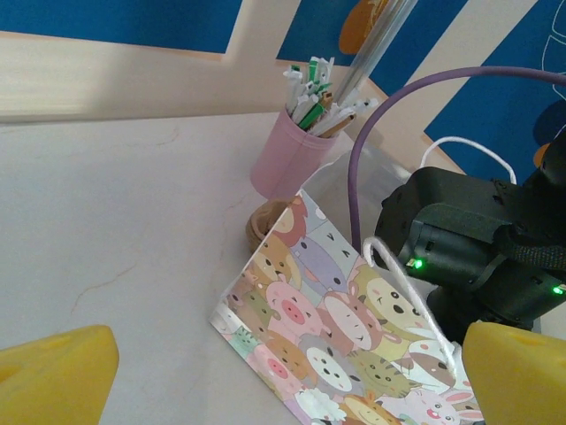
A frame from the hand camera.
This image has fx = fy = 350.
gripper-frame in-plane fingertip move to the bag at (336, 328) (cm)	right by 4, down by 14
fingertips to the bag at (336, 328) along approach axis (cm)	15
